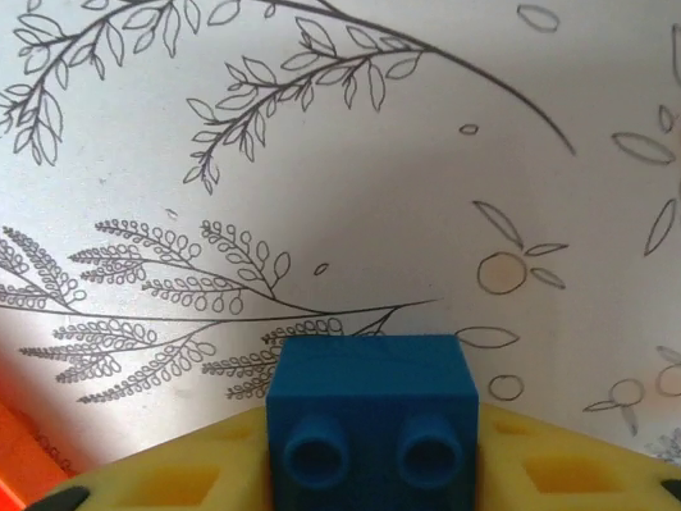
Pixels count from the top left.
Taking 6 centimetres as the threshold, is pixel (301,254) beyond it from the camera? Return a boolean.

true

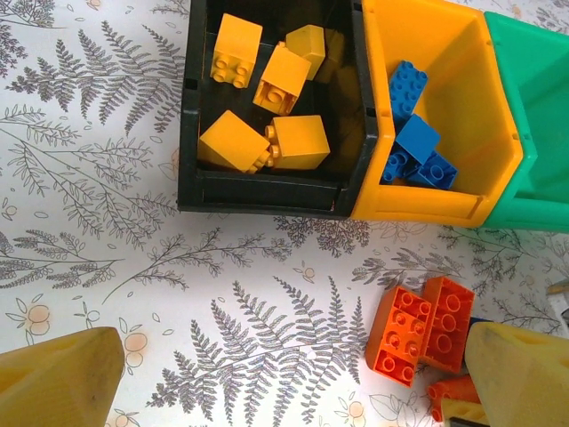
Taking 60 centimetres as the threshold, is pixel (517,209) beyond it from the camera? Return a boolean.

false

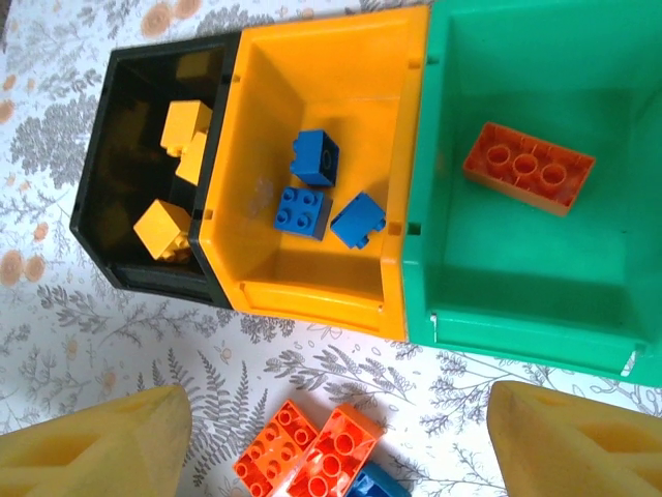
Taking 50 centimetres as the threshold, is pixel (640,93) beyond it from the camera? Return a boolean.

false

